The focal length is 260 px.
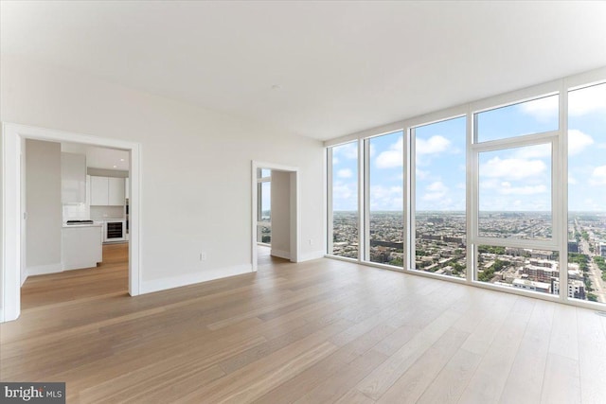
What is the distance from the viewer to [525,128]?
140 inches

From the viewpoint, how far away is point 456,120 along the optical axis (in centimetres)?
421

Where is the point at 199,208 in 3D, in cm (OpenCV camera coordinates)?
(-165, 11, 407)

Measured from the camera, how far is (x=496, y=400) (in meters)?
1.59

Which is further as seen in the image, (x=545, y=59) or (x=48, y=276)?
(x=48, y=276)

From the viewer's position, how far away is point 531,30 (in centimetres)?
230

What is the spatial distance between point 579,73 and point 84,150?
8888mm

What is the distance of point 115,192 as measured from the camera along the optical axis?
344 inches

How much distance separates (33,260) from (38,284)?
0.86 meters

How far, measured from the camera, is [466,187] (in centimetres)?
402

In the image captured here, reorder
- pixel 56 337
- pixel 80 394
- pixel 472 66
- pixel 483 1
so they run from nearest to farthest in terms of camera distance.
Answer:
pixel 80 394 → pixel 483 1 → pixel 56 337 → pixel 472 66

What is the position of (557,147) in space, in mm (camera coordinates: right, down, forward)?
(3266, -706, 3289)

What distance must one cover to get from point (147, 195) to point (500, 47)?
449 centimetres

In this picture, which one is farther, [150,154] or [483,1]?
[150,154]

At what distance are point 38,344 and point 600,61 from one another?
6268 millimetres

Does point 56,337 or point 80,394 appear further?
point 56,337

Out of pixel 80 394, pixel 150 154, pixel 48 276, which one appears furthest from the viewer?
pixel 48 276

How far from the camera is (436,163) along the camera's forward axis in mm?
4422

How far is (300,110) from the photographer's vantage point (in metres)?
4.21

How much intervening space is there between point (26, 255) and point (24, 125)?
2899mm

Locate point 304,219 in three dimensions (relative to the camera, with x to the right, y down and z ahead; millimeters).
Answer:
(32, 402, 5727)

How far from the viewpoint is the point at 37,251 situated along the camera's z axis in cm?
450

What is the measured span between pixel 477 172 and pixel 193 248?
4555mm
